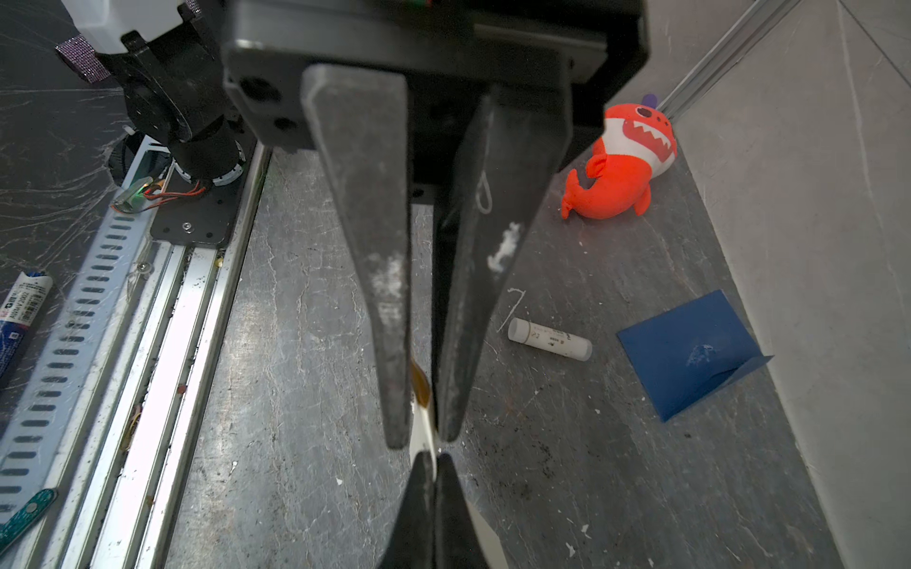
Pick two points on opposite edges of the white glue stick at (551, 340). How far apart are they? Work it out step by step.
Actual size: about 10.2 cm
Edge pixels: (508, 327), (591, 352)
Size in the image = sqrt((591 - 508)^2 + (352 - 327)^2) = 87 px
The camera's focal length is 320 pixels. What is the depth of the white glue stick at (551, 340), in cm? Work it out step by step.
Depth = focal length * actual size / size in the image = 320 * 10.2 / 87 = 37.5 cm
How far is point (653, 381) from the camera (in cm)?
40.5
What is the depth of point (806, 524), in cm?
38.0
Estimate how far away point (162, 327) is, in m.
0.311
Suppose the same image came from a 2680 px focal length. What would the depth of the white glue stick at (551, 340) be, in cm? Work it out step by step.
Depth = focal length * actual size / size in the image = 2680 * 10.2 / 87 = 314.2 cm
